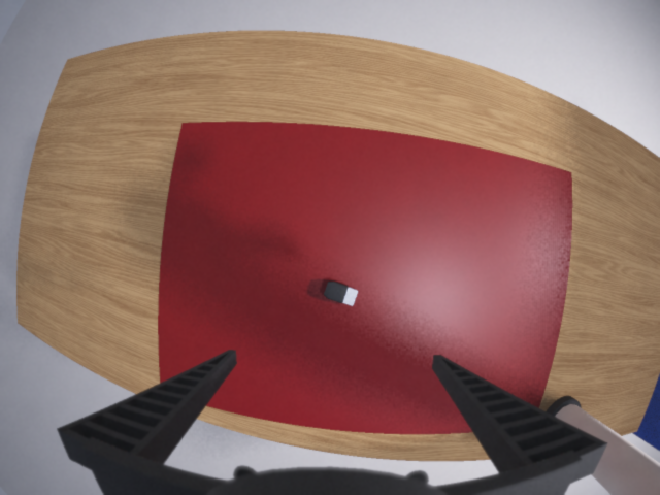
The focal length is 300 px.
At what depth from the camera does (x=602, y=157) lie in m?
0.383

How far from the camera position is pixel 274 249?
1.337 ft

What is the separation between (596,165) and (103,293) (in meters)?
0.916

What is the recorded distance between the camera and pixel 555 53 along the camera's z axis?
115.1 centimetres

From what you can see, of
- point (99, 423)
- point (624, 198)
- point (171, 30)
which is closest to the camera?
point (99, 423)

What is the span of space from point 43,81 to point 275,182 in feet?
8.546

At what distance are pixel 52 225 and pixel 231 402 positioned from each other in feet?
1.661

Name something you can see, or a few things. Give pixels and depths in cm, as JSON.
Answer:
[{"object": "plug", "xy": [340, 293], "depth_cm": 38.5}]

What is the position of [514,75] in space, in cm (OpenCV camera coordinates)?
(94.3, -87.9, 116.6)

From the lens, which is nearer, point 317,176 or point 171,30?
point 317,176

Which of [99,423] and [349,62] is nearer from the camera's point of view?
[99,423]

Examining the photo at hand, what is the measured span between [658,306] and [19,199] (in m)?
3.125

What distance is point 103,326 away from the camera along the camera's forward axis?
1.384 ft

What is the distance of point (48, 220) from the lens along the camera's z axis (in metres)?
0.431

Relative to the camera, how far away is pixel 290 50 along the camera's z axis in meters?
0.410

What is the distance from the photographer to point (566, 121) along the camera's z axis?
38.8 cm

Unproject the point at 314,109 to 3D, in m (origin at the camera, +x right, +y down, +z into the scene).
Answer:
(-0.023, -0.200, 0.407)

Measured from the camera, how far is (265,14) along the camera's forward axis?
1226 millimetres
